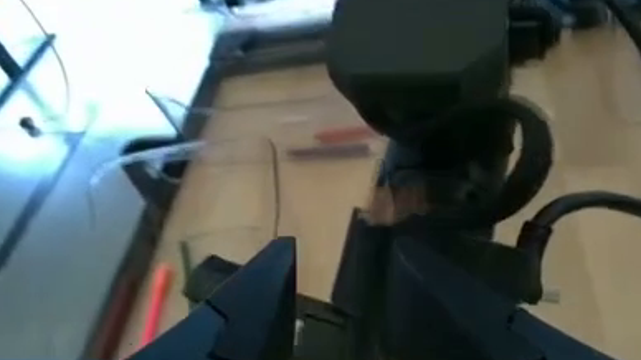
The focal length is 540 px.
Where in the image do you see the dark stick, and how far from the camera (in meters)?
(349,303), 0.212 meters

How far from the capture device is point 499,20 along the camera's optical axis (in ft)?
0.56

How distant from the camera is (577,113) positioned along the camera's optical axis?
514mm

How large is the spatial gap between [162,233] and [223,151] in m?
0.12

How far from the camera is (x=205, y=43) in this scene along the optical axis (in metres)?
0.74

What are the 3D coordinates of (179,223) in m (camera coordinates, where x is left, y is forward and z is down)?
(0.146, 0.545, 0.045)

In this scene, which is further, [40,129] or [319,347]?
[40,129]

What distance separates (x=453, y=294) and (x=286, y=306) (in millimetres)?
25

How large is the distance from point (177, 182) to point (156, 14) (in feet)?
8.65

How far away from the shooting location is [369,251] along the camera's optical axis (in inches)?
8.54

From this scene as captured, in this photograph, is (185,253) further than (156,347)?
Yes

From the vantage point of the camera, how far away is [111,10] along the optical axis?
3132mm

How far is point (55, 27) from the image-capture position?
10.391ft

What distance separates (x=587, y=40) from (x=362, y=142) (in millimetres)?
266

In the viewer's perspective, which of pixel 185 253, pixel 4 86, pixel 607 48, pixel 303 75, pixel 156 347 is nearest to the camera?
pixel 156 347

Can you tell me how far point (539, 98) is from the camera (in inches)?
21.24

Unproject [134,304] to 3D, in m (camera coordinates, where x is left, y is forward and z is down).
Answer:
(0.171, 0.485, 0.115)

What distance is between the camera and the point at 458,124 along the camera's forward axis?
0.20m
